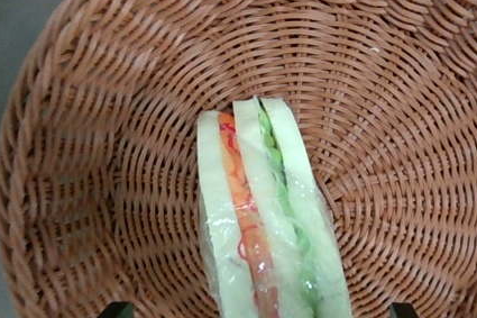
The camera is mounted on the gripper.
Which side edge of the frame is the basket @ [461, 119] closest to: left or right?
right
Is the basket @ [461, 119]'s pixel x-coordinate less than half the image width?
no
